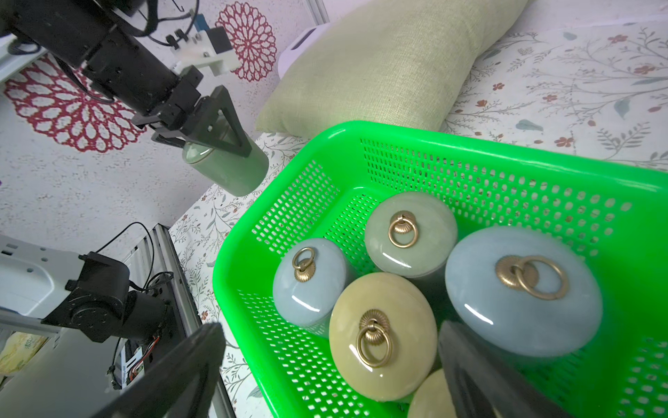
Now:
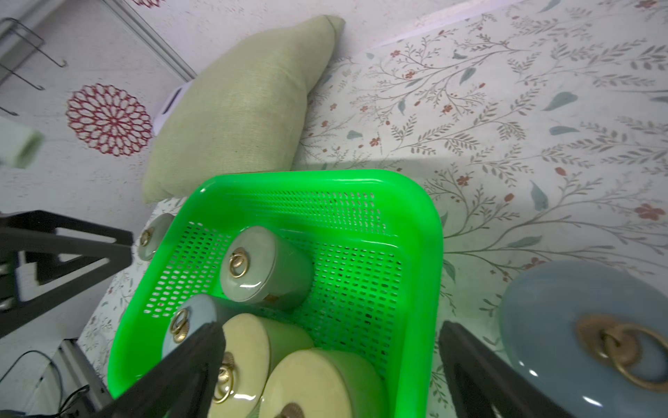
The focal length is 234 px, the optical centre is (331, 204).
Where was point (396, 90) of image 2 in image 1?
[614, 85]
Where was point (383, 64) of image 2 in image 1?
[593, 49]
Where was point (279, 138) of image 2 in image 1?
[439, 100]
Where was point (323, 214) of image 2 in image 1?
[491, 205]
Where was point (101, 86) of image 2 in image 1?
[248, 7]
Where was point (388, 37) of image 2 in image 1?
[604, 18]
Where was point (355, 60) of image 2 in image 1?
[541, 38]
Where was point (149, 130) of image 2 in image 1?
[272, 62]
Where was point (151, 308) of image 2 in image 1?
[258, 230]
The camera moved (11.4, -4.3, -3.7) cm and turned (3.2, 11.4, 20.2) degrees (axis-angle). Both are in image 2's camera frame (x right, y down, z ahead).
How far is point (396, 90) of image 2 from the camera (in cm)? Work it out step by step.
Same point in image 1: (614, 85)
Lens distortion: small, but non-square pixels can throw off triangulation
Depth ~ 40.0 cm
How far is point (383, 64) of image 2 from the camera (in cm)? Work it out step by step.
Same point in image 1: (593, 49)
Lens distortion: small, but non-square pixels can throw off triangulation
Depth ~ 44.8 cm
